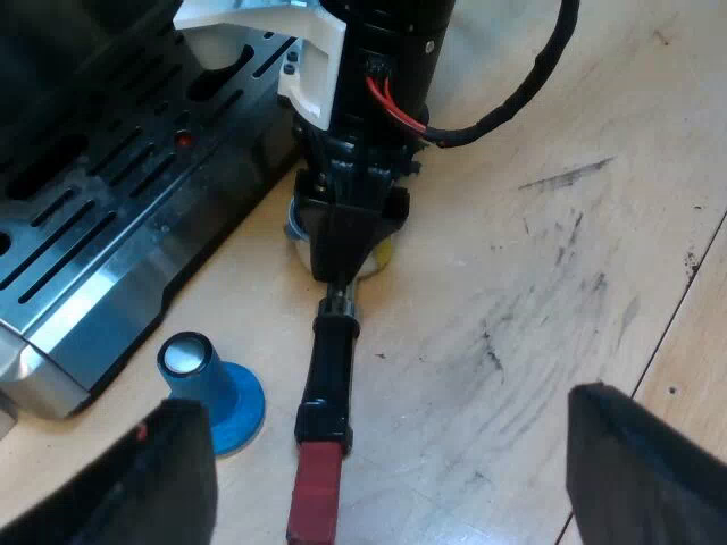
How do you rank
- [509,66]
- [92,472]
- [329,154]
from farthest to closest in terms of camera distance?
1. [509,66]
2. [329,154]
3. [92,472]

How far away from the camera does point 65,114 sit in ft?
1.359

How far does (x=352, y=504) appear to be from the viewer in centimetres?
34.1

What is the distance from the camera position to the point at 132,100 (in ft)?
1.374

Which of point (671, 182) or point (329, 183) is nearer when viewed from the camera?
point (329, 183)

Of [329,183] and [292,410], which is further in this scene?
[292,410]

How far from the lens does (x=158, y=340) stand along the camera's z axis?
1.295ft

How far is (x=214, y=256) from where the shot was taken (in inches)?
16.70

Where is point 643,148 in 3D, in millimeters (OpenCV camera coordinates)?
(180, -94, 460)

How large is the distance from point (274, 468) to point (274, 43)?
0.265 meters

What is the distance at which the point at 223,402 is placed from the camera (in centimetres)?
33.5

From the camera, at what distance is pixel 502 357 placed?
0.381m

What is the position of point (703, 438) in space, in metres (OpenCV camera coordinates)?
(0.168, 0.075, 0.352)

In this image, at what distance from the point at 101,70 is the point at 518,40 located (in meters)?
0.298

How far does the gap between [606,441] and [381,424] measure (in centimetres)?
26.7

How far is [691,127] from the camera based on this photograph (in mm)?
468

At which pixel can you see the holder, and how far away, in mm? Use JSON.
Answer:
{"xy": [327, 375], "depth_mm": 349}

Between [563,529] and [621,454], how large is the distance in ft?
0.847
